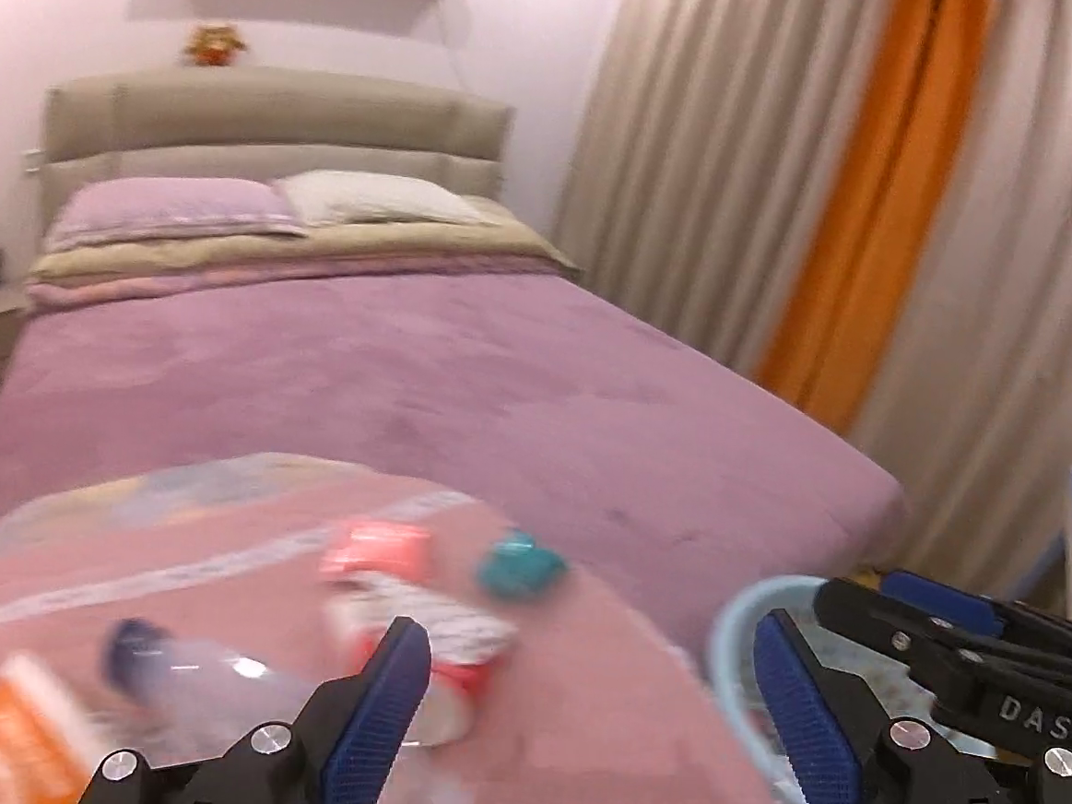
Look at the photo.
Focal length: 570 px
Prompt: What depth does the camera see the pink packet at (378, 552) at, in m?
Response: approximately 0.325 m

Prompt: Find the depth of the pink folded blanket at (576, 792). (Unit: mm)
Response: approximately 255 mm

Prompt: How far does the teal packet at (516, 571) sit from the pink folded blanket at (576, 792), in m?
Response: approximately 0.141 m

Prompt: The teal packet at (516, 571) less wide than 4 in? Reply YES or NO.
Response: YES

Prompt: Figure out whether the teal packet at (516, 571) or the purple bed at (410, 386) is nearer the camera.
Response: the teal packet

